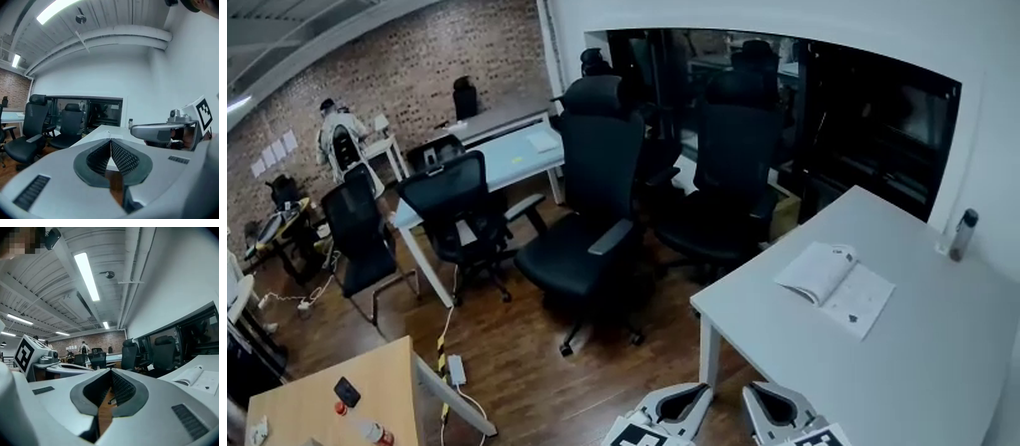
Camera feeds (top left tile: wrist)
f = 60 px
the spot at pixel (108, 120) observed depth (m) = 1.8
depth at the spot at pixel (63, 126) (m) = 1.2
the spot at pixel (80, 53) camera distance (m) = 1.5
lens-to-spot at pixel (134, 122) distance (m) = 1.3
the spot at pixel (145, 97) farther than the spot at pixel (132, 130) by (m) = 1.1
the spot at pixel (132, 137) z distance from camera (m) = 0.8
